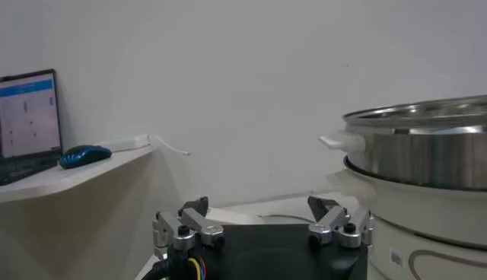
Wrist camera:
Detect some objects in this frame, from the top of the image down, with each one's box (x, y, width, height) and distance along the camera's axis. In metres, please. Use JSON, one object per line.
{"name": "black laptop", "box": [0, 69, 62, 116], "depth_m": 0.658}
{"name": "stainless steel steamer basket", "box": [320, 96, 167, 95], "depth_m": 0.238}
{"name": "white electric steamer pot", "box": [320, 96, 167, 183], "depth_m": 0.255}
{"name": "white power strip", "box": [97, 135, 54, 17], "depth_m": 0.626}
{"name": "blue computer mouse", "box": [59, 145, 53, 24], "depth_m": 0.465}
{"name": "white power strip", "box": [205, 208, 60, 16], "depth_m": 0.454}

